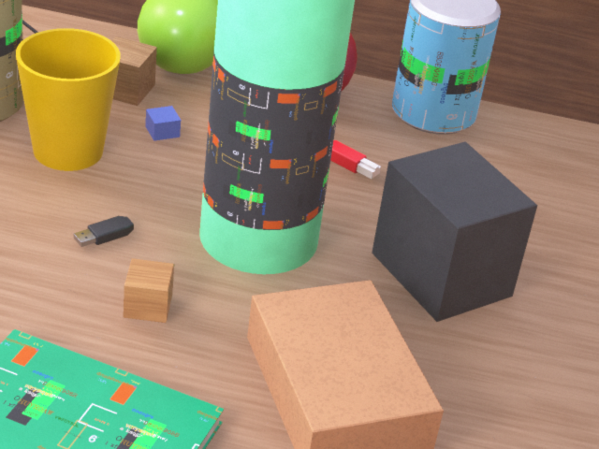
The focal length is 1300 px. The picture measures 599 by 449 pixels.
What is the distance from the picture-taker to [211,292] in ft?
2.967

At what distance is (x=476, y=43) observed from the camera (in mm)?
1046

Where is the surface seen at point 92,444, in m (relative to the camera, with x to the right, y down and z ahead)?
(-0.122, 0.130, 0.764)

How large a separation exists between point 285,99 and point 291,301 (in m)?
0.131

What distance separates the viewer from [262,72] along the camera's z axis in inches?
32.54

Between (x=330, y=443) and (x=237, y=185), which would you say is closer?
(x=330, y=443)

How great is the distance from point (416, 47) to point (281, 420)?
14.90 inches

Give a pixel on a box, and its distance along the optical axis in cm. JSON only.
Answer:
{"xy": [452, 229], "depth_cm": 86.0}

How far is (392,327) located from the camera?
2.745ft

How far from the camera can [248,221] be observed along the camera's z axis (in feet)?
2.947

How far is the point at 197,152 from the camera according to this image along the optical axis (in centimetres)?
103.9

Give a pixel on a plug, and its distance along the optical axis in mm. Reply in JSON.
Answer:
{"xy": [105, 231], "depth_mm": 930}

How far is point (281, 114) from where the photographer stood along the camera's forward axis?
0.844 meters

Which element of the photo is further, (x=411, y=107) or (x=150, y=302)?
(x=411, y=107)

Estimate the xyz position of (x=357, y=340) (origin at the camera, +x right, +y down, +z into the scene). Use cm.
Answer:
(3.7, 7.4, 82.3)

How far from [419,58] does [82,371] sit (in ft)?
1.348

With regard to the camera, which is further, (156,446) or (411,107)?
(411,107)

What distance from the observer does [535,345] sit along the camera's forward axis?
2.943ft

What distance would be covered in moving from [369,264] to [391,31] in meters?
0.511
